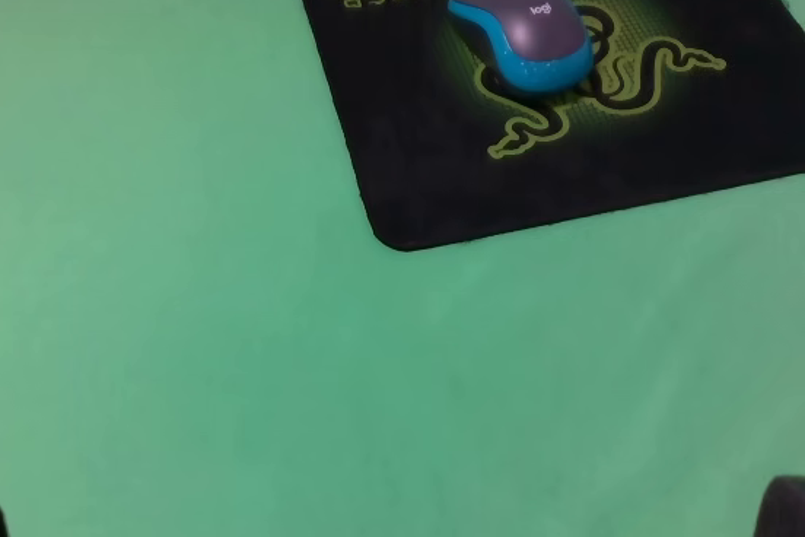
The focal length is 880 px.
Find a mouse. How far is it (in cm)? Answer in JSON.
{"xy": [521, 28], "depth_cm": 48.0}
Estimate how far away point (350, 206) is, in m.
0.47
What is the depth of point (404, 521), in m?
0.37
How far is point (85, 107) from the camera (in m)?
0.51
